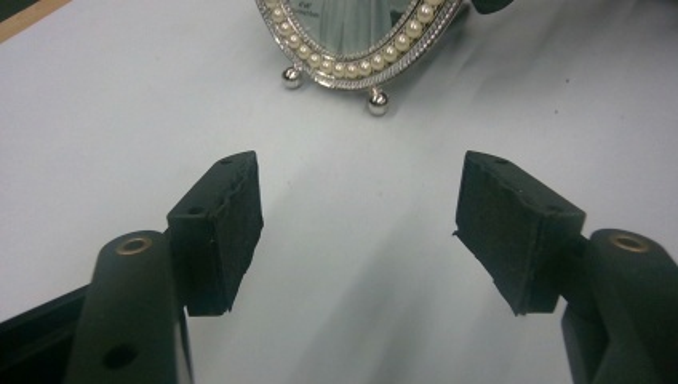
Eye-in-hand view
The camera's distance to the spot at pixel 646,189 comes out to 145 mm.
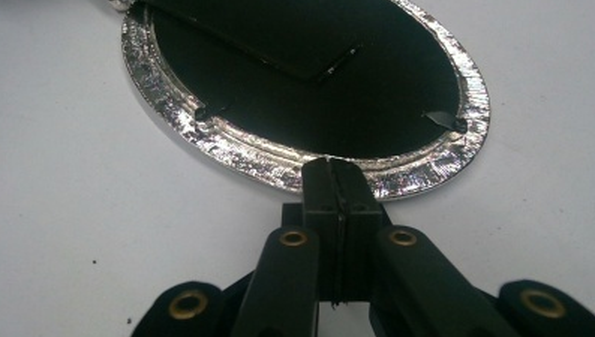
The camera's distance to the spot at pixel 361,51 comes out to 135 mm.
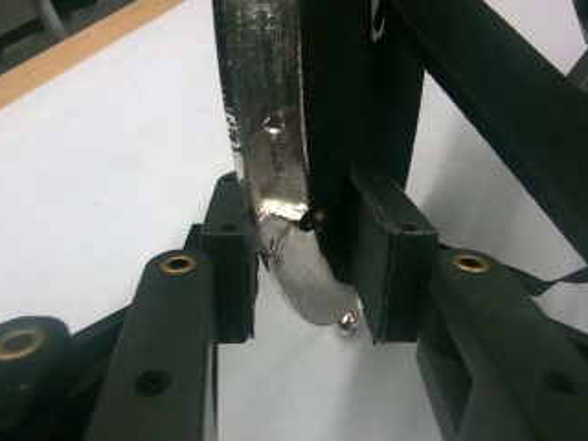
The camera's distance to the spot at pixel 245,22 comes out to 68 mm.
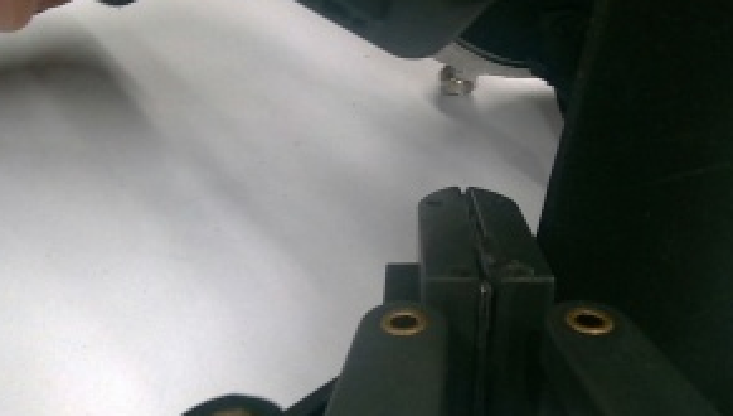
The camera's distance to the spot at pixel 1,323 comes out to 142 mm.
